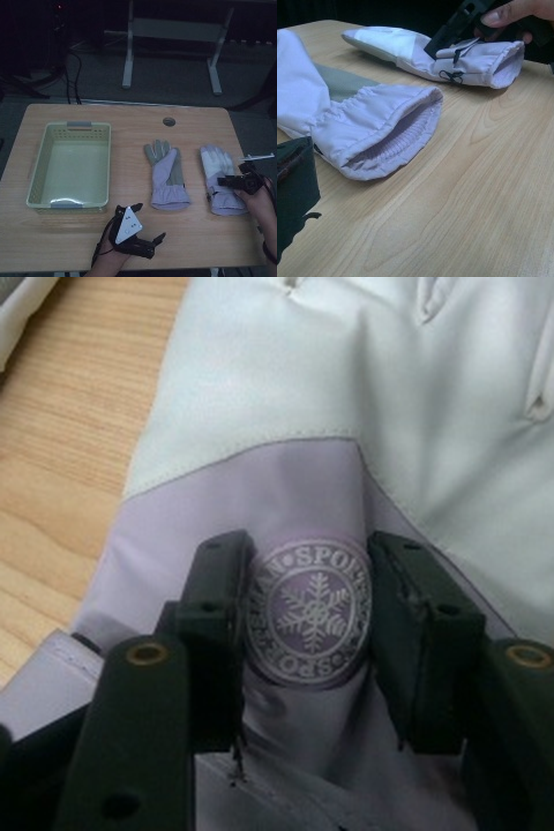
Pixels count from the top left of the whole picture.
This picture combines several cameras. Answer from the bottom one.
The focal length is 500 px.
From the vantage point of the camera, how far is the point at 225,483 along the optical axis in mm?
100

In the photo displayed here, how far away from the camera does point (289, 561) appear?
0.092 m

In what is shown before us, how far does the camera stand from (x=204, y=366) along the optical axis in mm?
110

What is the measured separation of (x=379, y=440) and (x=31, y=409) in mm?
122

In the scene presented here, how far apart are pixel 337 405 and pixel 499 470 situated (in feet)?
0.109

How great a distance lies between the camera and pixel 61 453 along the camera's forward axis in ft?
0.509

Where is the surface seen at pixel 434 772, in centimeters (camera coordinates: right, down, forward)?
(2.6, 3.6, 8.3)

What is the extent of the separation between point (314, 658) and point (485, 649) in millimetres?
30

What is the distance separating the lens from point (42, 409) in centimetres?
16.2

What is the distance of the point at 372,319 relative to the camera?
0.102 metres

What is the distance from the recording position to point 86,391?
160 millimetres

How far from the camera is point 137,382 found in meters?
0.157

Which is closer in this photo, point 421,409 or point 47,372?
point 421,409

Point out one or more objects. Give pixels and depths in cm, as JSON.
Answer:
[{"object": "round snowflake badge", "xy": [307, 612], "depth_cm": 9.1}, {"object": "wooden table", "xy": [21, 520], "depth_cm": 15.0}]

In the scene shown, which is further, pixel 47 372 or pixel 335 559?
pixel 47 372

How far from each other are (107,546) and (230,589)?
0.056 meters

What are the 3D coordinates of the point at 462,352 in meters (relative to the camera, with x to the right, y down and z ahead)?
(0.037, -0.041, 0.102)
